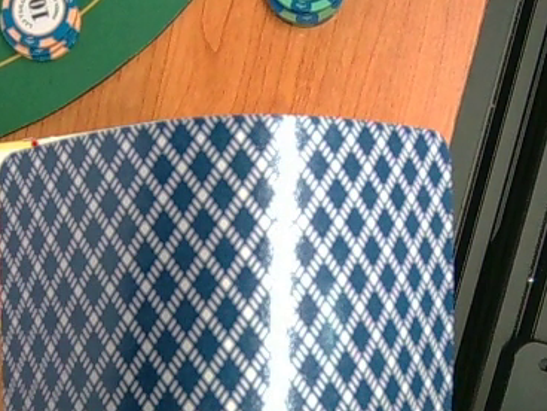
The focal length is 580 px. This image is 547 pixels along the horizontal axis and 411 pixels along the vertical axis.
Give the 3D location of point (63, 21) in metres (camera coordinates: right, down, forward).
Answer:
(-0.107, -0.093, 0.291)

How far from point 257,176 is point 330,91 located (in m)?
0.243

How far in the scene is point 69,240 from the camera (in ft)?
0.217

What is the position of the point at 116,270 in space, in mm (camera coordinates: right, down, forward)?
(-17, 7, 62)

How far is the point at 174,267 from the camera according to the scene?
60 millimetres

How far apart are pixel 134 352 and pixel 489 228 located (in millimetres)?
273

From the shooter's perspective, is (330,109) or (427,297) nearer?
(427,297)

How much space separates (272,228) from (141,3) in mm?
271

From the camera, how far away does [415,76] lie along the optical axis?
29.6 cm

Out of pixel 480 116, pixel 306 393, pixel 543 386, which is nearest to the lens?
pixel 306 393

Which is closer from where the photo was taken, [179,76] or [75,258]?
[75,258]

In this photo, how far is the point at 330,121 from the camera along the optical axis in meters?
0.066

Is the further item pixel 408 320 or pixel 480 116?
pixel 480 116

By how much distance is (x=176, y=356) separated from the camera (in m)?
0.059

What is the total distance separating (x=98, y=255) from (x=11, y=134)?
10.60 inches

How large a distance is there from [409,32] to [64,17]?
17.3 centimetres

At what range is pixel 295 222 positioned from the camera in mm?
63

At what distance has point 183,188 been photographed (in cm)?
6.1

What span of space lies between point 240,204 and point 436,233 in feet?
0.096

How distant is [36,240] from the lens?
0.070 meters

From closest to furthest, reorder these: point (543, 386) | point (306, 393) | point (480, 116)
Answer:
point (306, 393)
point (543, 386)
point (480, 116)

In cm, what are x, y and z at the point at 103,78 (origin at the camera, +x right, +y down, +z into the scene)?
(-8.9, -6.6, 30.0)

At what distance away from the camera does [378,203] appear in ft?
0.226
